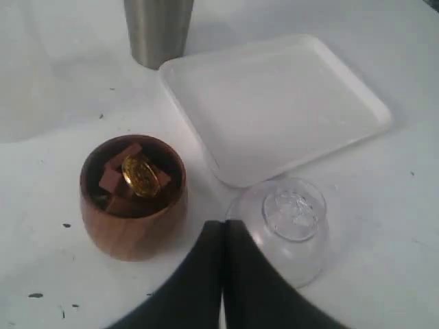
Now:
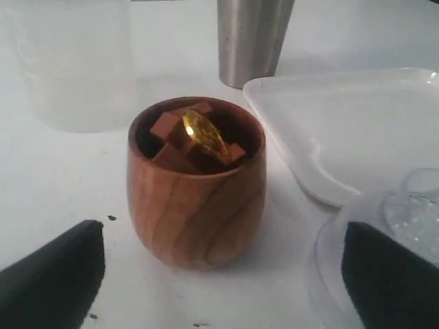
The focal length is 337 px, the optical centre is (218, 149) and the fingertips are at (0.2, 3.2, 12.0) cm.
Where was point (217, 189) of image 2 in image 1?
[155, 222]
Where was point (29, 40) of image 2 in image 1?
out of view
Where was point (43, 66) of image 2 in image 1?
out of view
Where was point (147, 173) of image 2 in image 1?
[103, 220]
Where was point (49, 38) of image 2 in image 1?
out of view
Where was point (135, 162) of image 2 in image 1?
[91, 210]
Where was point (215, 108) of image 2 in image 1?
[143, 145]
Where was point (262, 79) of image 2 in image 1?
[173, 61]
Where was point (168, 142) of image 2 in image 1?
[115, 196]
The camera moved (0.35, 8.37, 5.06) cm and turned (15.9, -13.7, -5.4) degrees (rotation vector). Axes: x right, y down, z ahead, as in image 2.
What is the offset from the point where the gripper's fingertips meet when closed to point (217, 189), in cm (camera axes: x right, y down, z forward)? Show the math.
Match in image 1: (155, 222)
Lens distortion: small
Without the rotation = (155, 222) rotated by (-15.9, 13.7, 5.4) degrees = (223, 324)
Disparity in y = 324 − 189 = 135 px
Pixels from centre = 324 − 149 = 175 px
Depth = (focal length × move down − pixels from centre × move ahead) / disparity = (337 × 8.37 − 175 × 5.06) / 135 = (2820.69 − 885.5) / 135 = 1935.19 / 135 = 14.3 cm
Right of the camera = (x − centre x) × depth / focal length = (217 − 218) × 14.3 / 337 = 0.0 cm
Down from the camera = (y − centre y) × depth / focal length = (189 − 149) × 14.3 / 337 = 1.7 cm
Offset = (right, down, depth) − fingertips = (0.0, 1.7, 14.3) − (0.2, 3.2, 12.0) = (-0.2, -1.5, 2.3) cm
Between the fingers? no
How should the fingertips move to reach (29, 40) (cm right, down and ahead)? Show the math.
Match in image 1: out of view, so can't triangulate
Depth by eye ≈ 23.5 cm
Right of the camera ≈ -13.0 cm
Down from the camera ≈ -7.5 cm
Offset = (right, down, depth) − fingertips = (-13.0, -7.5, 23.5) − (0.2, 3.2, 12.0) = (-13.2, -10.7, 11.5) cm
Between the fingers? no
